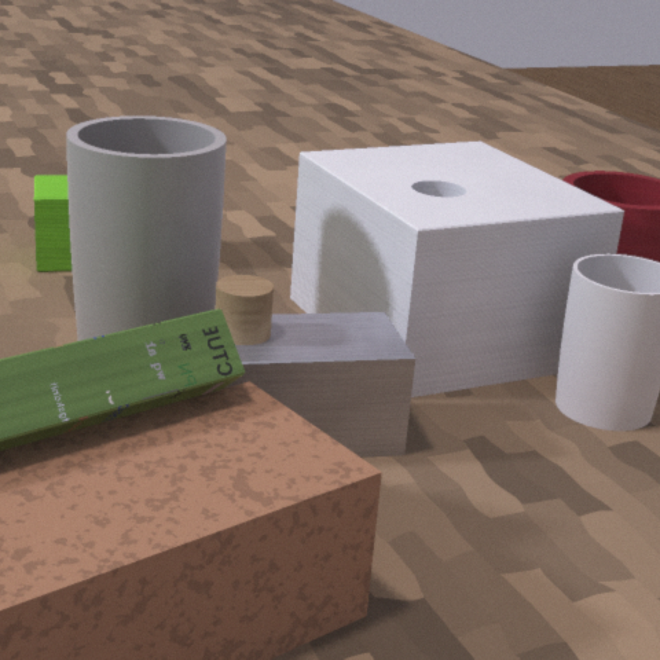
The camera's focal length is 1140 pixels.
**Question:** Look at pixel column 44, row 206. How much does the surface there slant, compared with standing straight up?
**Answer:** 1 deg.

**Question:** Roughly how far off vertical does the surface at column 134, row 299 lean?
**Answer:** 3 deg.

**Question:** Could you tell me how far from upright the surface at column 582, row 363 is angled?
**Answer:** 2 deg.

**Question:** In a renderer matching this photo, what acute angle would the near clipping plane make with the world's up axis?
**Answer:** 24 deg.

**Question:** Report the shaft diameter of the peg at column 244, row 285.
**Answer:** 1.7 cm.

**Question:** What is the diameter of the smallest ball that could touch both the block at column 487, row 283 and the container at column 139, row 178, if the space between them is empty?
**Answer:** 4.4 cm.

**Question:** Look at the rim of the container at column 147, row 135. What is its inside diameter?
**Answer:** 4.4 cm.

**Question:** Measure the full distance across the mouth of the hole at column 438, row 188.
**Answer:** 1.9 cm.

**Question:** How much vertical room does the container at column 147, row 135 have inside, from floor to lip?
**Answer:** 7.5 cm.

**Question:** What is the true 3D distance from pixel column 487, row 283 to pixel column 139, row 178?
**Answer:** 11.7 cm.

